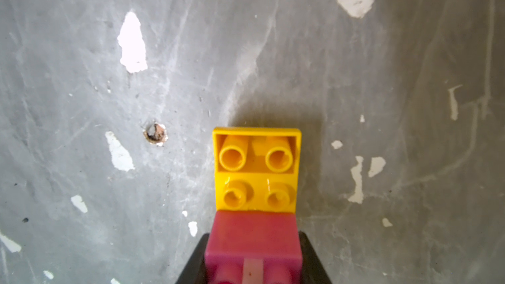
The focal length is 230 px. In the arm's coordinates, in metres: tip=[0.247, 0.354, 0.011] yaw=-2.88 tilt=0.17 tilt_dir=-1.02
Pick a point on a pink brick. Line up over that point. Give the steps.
Pink brick: pixel (253, 263)
Going straight down, the gripper lands at: (251, 246)
Error right in the image: about 0.002 m
Error up in the image: about 0.014 m (measured parallel to the ground, though from here the point appears below the landing spot)
Image right, in the arm's axes = (cos(yaw), sin(yaw)) = (cos(-2.88), sin(-2.88)) = (-0.966, -0.259)
Image up, in the arm's axes = (-sin(yaw), cos(yaw)) = (0.259, -0.966)
Move = error right * image right + error up * image up = 0.002 * (-0.966, -0.259) + 0.014 * (0.259, -0.966) = (0.002, -0.014) m
Target = tip + move = (0.247, 0.354) + (0.002, -0.014) = (0.249, 0.340) m
Distance to move = sqrt(0.002^2 + (-0.014)^2) = 0.014 m
Lined up already (within 0.02 m)? 0.014 < 0.02, so yes
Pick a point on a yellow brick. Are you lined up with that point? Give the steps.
Yellow brick: pixel (256, 172)
Going straight down, the gripper lands at: (251, 246)
Error right in the image: about 0.003 m
Error up in the image: about 0.033 m
Image right, in the arm's axes = (cos(yaw), sin(yaw)) = (cos(-2.88), sin(-2.88)) = (-0.966, -0.259)
Image up, in the arm's axes = (-sin(yaw), cos(yaw)) = (0.259, -0.966)
Move = error right * image right + error up * image up = 0.003 * (-0.966, -0.259) + 0.033 * (0.259, -0.966) = (0.006, -0.033) m
Target = tip + move = (0.247, 0.354) + (0.006, -0.033) = (0.253, 0.321) m
Distance to move = sqrt(0.006^2 + (-0.033)^2) = 0.034 m
Lined up (within 0.02 m)? 0.034 >= 0.02, so no
